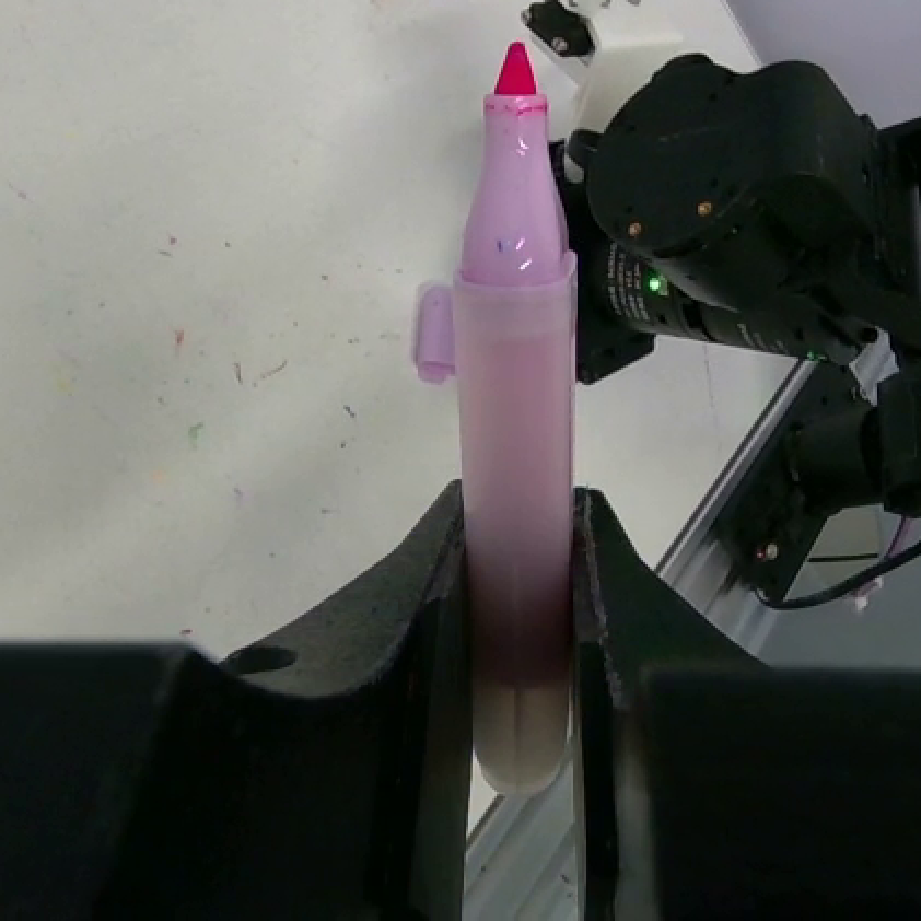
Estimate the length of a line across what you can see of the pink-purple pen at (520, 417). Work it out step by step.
Physical size ≈ 1.4 cm
Endpoints: (460, 417), (572, 417)
Size in pixels = 572 − 460 = 112 px
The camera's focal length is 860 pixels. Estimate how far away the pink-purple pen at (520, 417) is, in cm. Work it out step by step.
Distance from the camera = focal length × physical size ÷ size in pixels = 860 × 1.4 ÷ 112 = 10.8 cm
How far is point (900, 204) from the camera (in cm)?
26.5
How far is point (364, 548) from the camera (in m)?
0.381
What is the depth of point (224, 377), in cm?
35.8
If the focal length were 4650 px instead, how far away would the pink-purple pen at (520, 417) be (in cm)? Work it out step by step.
Distance from the camera = focal length × physical size ÷ size in pixels = 4650 × 1.4 ÷ 112 = 58.1 cm
